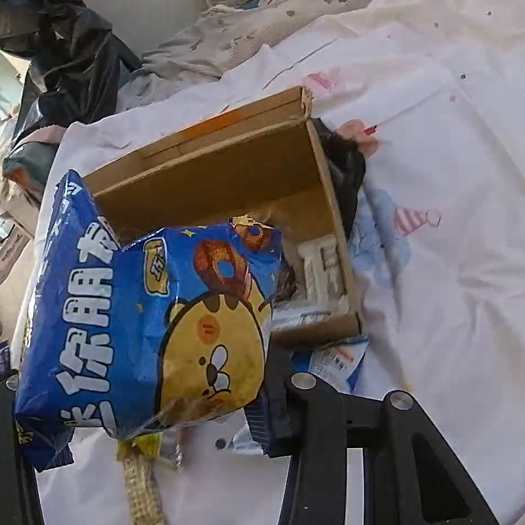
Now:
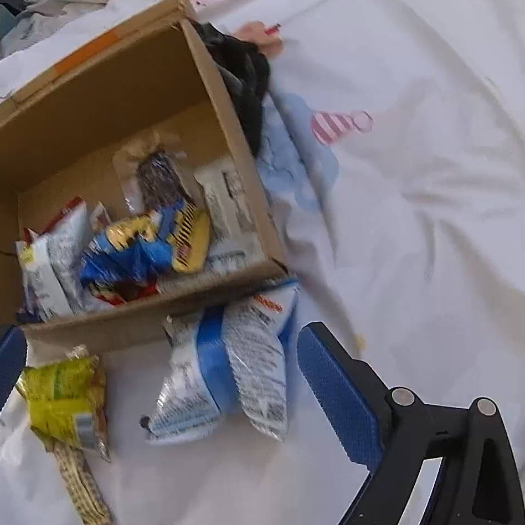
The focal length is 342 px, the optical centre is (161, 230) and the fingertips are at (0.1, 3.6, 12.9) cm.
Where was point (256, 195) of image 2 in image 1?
[349, 270]
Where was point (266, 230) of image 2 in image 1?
[354, 295]
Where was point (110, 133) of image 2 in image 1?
[226, 202]
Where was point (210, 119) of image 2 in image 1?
[317, 205]
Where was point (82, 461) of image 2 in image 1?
[150, 471]
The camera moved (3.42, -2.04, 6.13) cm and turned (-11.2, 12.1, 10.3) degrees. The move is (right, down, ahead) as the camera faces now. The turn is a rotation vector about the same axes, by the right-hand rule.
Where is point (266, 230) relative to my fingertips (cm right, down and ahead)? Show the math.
In image 1: (354, 295)
Lens distortion: too large to triangulate
Depth by eye ≈ 17.3 cm
Right of the camera ≈ 5.5 cm
Down from the camera ≈ 0.0 cm
Offset = (right, down, depth) - fingertips = (5.5, 0.0, 17.3) - (0.1, 3.6, 12.9) = (5.4, -3.6, 4.4) cm
If I closed now, would that point be between the fingertips? no
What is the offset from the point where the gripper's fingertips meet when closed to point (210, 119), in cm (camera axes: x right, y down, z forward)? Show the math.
In image 1: (317, 205)
Lens distortion: too large to triangulate
Depth by eye ≈ 29.6 cm
Right of the camera ≈ 4.4 cm
Down from the camera ≈ -10.1 cm
Offset = (right, down, depth) - fingertips = (4.4, -10.1, 29.6) - (0.1, 3.6, 12.9) = (4.3, -13.7, 16.7) cm
If I closed now, would that point be between the fingertips? no
